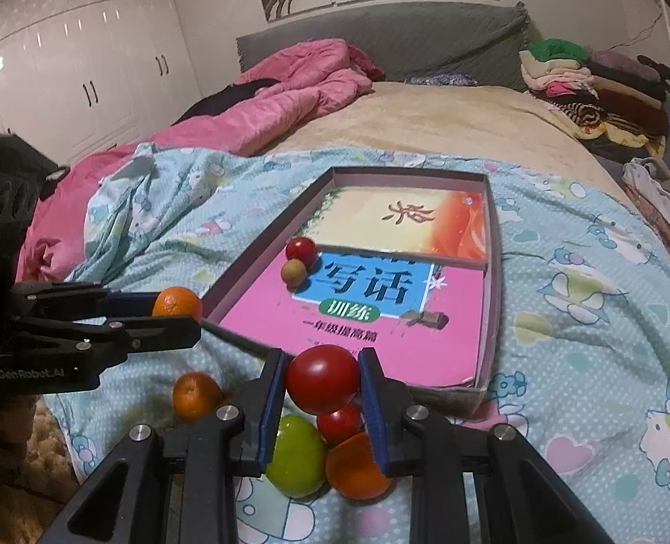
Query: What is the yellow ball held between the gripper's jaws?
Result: The round thing between the jaws is red, not yellow, and it looks like a tomato.
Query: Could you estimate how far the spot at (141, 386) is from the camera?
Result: 203 millimetres.
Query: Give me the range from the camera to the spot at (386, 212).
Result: 329 millimetres.
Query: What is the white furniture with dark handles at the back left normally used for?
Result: storing clothes and belongings
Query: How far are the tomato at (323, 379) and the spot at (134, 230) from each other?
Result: 430 millimetres.
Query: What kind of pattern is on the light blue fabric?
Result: cartoon characters, hearts and dots
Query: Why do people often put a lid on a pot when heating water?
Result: A lid keeps the heat in, so the water boils faster.
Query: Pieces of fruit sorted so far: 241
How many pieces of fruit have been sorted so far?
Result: So far, 241 pieces of fruit have been sorted.
